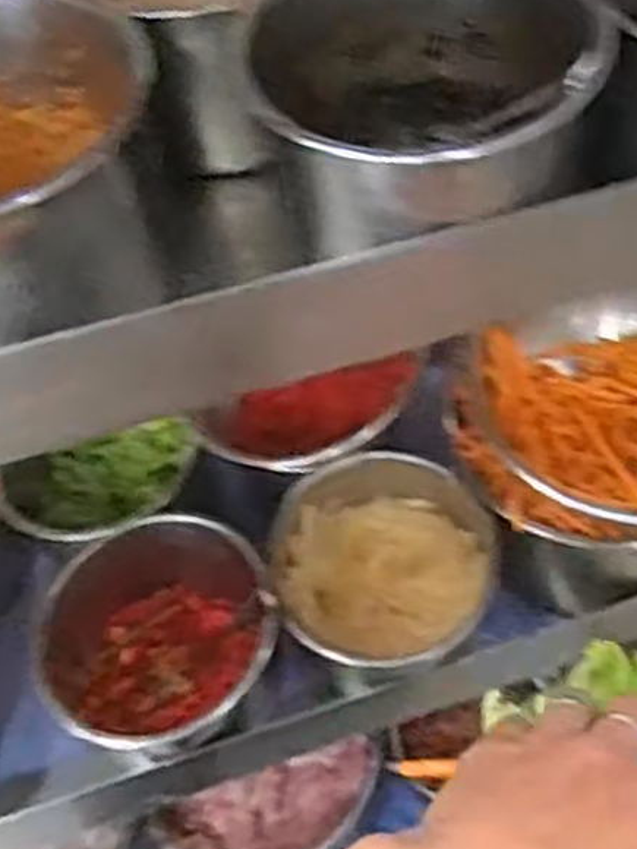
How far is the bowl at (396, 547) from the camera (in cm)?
60.9
